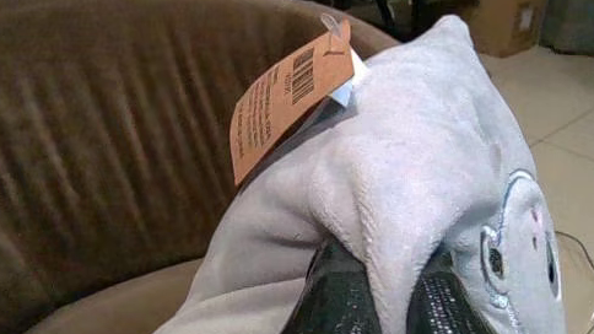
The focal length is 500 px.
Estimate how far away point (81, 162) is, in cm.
64.6
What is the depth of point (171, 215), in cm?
72.0
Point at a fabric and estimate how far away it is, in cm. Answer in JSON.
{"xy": [424, 163], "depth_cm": 10.1}
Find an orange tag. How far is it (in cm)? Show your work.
Position in the image: (276, 101)
Endpoints: (231, 148), (350, 34)
Apparent span = sqrt((350 - 231)**2 + (148 - 34)**2) = 165 px
Actual span ~ 5.3 cm
Distance from the camera = focal length * actual span / apparent span = 500 * 5.3 / 165 = 16.1 cm
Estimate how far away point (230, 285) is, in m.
0.144
